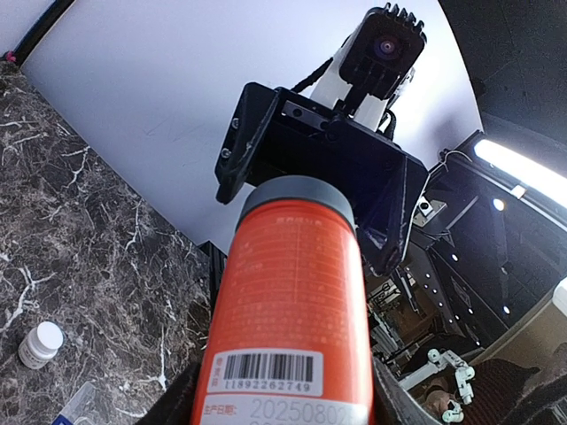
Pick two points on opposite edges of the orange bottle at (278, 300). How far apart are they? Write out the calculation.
Physical size ~ 4.5 cm
Edge pixels: (217, 300), (364, 300)
Apparent size = 364 - 217 = 147 px
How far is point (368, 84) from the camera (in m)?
0.162
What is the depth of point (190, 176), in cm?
74.7
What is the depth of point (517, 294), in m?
3.389
